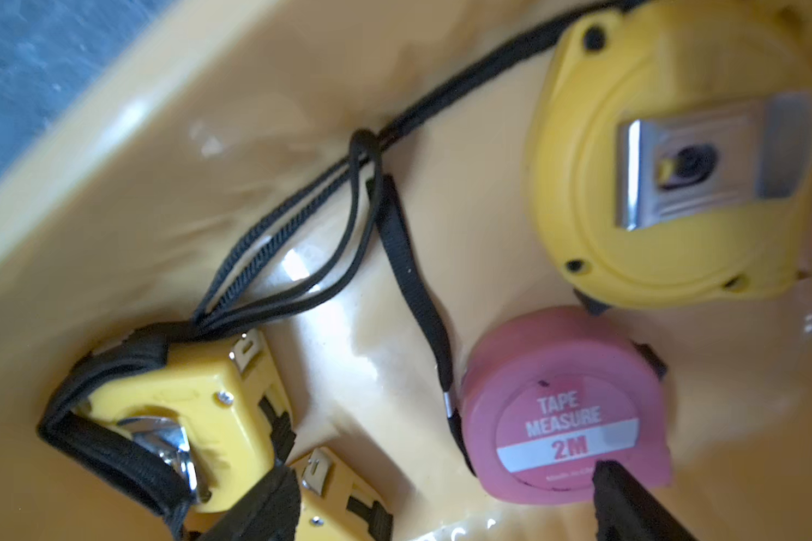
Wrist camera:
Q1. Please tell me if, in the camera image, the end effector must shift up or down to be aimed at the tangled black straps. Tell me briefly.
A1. Looks like up.

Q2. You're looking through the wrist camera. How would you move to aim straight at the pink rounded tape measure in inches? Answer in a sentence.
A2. Shift 1.3 inches to the right and 0.5 inches up.

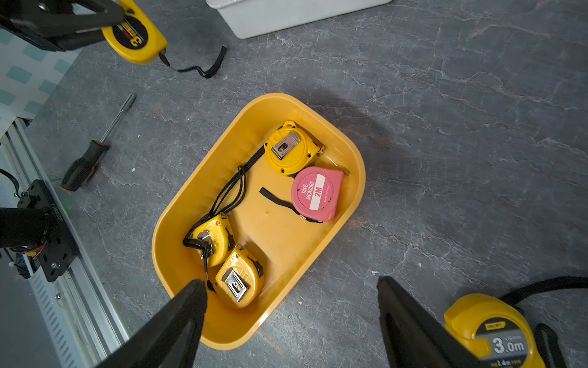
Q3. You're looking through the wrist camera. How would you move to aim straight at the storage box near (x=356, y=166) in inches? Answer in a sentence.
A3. Shift 2.5 inches to the right and 0.3 inches up.

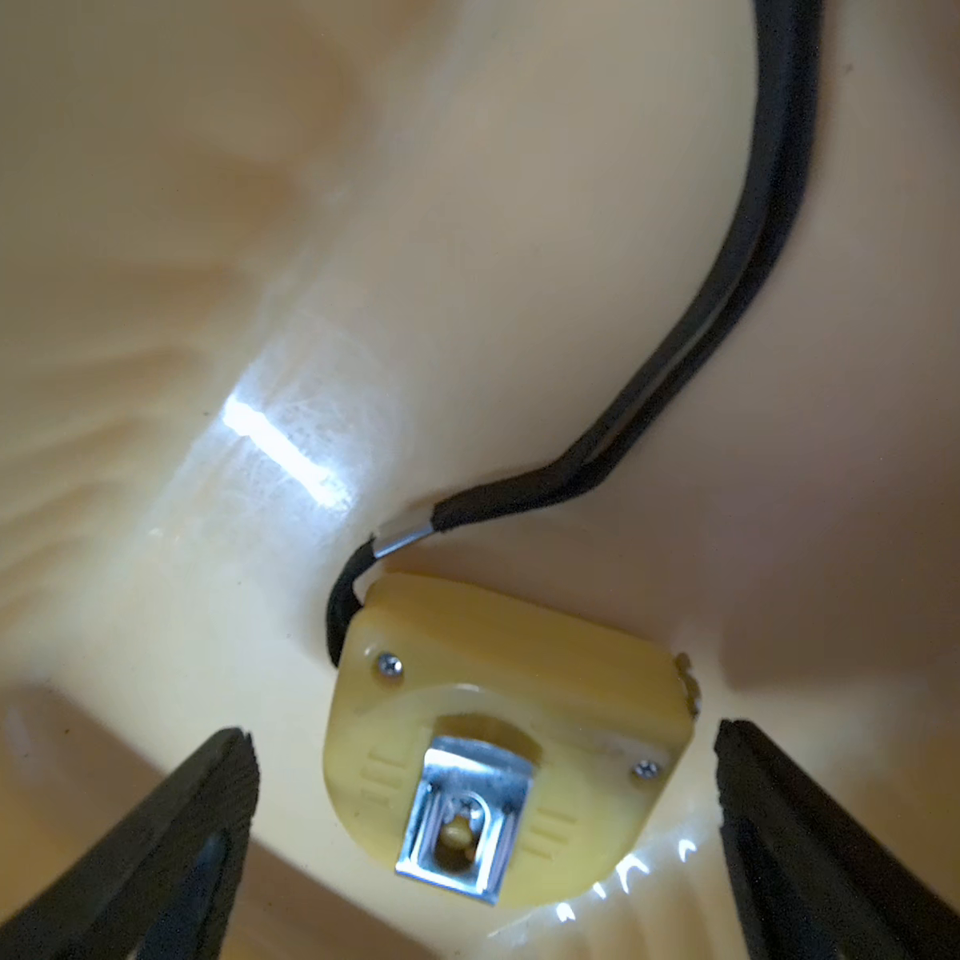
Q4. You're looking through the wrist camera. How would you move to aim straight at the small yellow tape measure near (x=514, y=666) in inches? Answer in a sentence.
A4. Shift 0.2 inches to the right and 0.8 inches up.

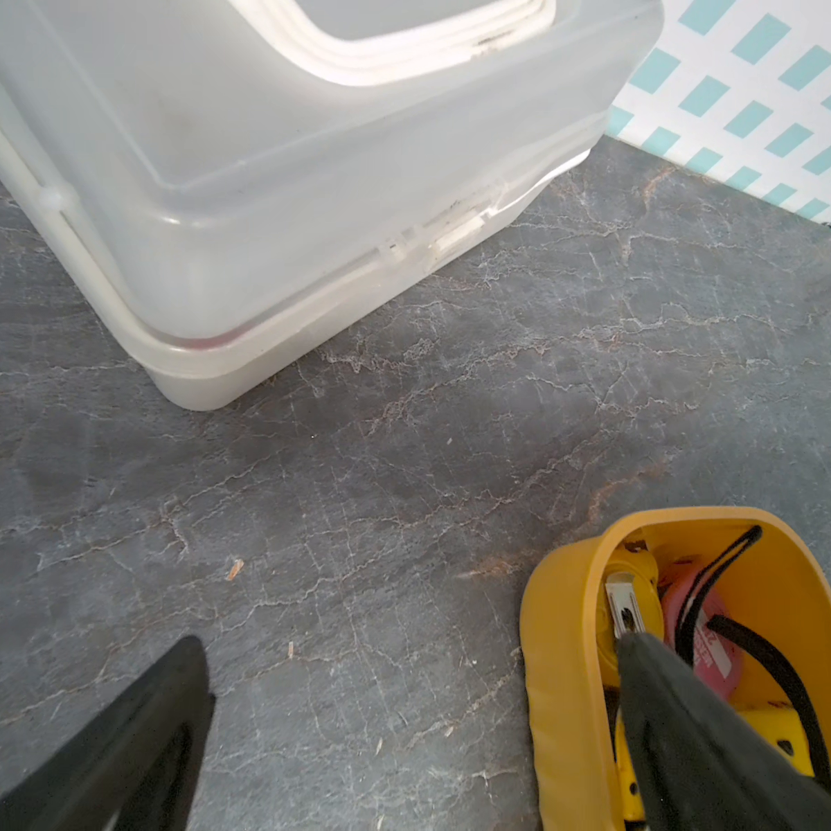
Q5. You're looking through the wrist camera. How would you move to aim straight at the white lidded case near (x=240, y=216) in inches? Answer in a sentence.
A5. Shift 1.6 inches to the left and 3.0 inches up.

